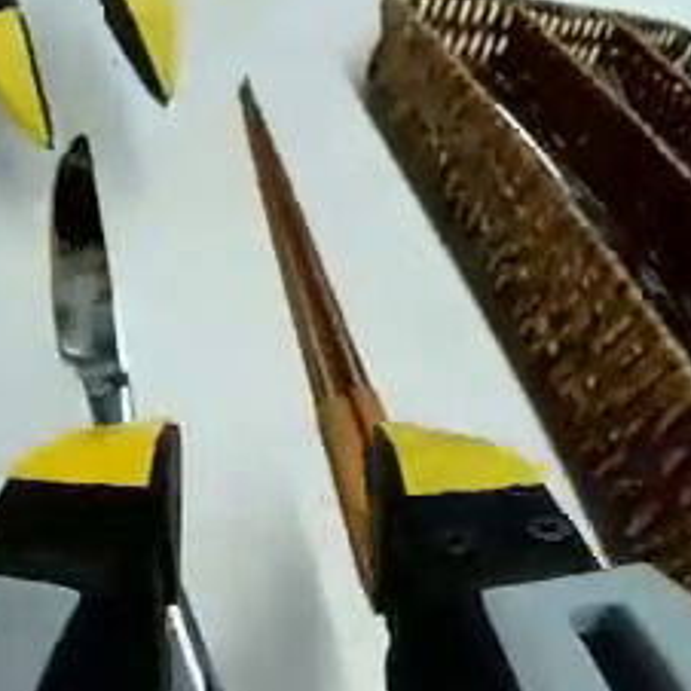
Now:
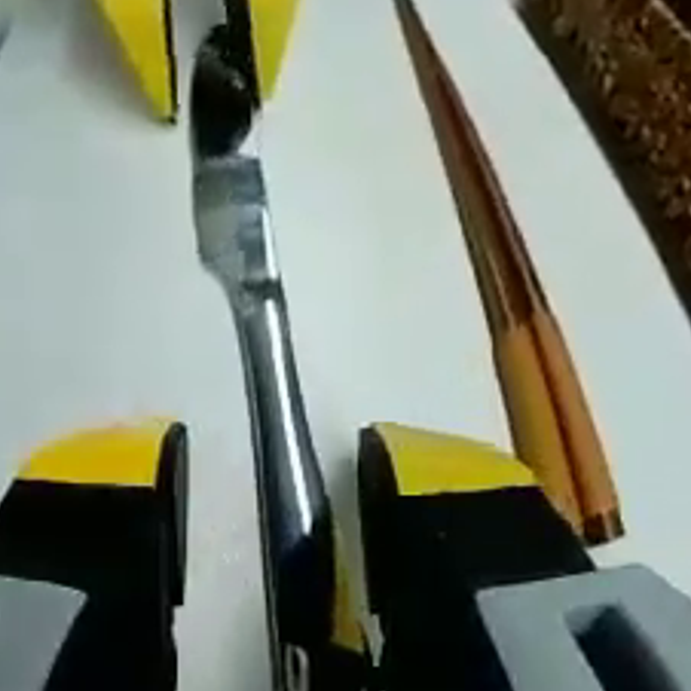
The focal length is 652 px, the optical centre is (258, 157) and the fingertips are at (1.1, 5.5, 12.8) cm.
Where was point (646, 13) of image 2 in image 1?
[469, 99]
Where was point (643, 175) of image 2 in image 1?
[472, 249]
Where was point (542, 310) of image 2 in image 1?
[361, 382]
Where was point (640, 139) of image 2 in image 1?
[469, 215]
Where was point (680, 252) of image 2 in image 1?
[508, 317]
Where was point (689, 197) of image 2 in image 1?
[517, 263]
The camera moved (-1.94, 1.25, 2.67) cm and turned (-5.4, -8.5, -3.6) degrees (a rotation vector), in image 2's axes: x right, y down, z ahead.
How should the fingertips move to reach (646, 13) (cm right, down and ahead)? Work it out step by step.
Same point in image 1: (469, 99)
Lens distortion: too large to triangulate
Depth ≈ 19.9 cm
Right of the camera ≈ 13.8 cm
Down from the camera ≈ -5.1 cm
Offset = (right, down, depth) − fingertips = (13.8, -5.1, 19.9) − (1.1, 5.5, 12.8) = (12.7, -10.6, 7.1) cm
If I closed now, would that point be between the fingertips? no
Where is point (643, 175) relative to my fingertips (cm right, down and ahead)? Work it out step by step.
Same point in image 1: (472, 249)
Lens distortion: too large to triangulate
Depth ≈ 19.9 cm
Right of the camera ≈ 13.4 cm
Down from the camera ≈ 0.6 cm
Offset = (right, down, depth) − fingertips = (13.4, 0.6, 19.9) − (1.1, 5.5, 12.8) = (12.3, -4.9, 7.1) cm
If I closed now, would that point be between the fingertips? no
